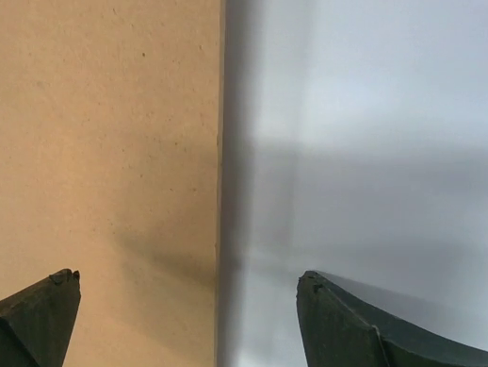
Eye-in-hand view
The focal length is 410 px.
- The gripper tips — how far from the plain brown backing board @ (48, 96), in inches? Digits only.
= 4.1
